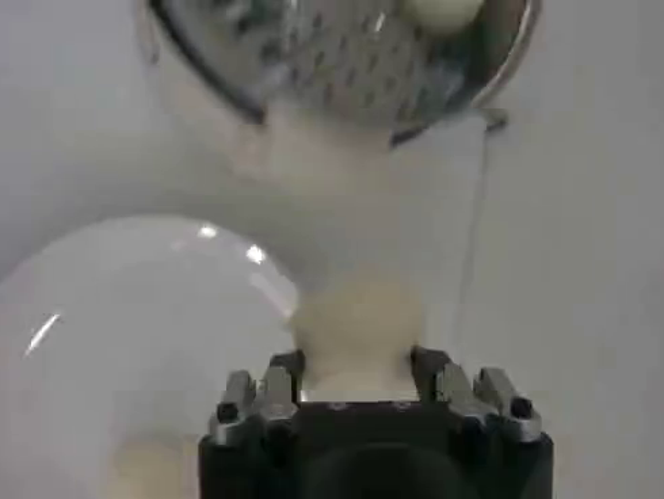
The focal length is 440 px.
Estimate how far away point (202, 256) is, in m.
0.42
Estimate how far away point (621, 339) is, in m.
0.68
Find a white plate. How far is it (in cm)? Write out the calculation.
Position in the image: (149, 304)
Edge pixels: (45, 250), (155, 430)
Apparent size = √((155 − 45)² + (430 − 250)²) = 211 px
Physical size ≈ 18.8 cm
Depth = focal length × physical size ÷ apparent size = 440 × 18.8 ÷ 211 = 39.2 cm
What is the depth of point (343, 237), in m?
0.50
